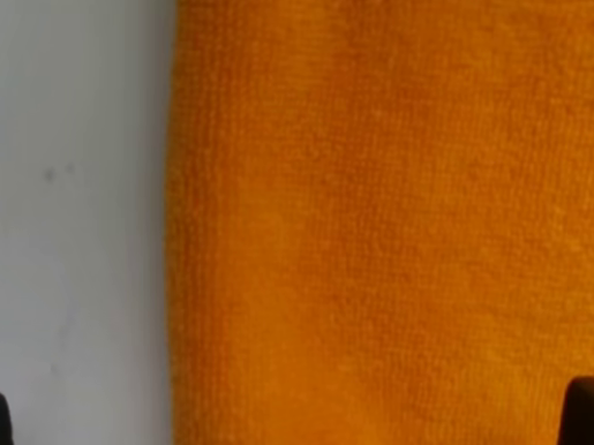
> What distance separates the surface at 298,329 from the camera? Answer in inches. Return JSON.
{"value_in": 5.3}
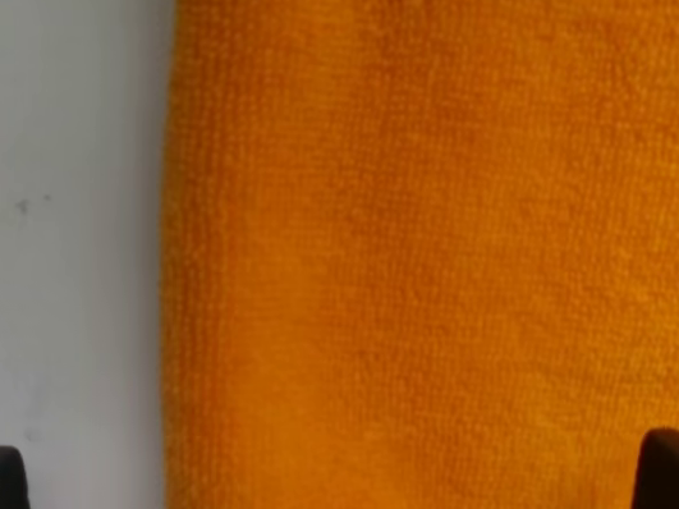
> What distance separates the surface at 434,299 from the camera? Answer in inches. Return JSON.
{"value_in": 5.0}
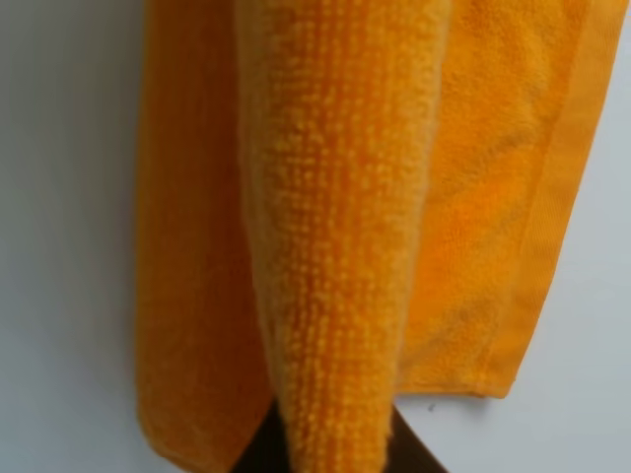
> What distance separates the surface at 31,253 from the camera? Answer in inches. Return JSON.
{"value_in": 7.5}
